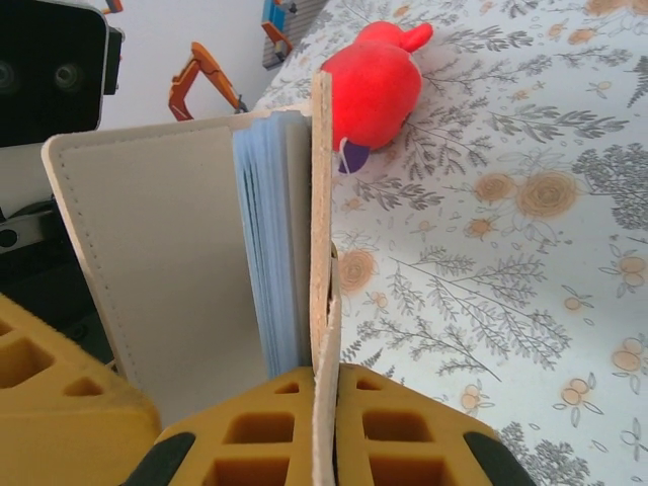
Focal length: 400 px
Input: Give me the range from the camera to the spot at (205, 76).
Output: Roughly 66.9 cm from the viewpoint.
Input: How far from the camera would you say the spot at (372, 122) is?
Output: 36.1 cm, roughly.
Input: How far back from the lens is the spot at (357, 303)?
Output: It's roughly 36.0 cm from the lens.
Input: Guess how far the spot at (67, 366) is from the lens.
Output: Its depth is about 7.9 cm.
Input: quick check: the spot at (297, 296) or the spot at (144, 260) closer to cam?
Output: The spot at (297, 296) is the nearer one.
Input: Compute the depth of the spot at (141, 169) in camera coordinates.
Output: Depth: 10.6 cm.
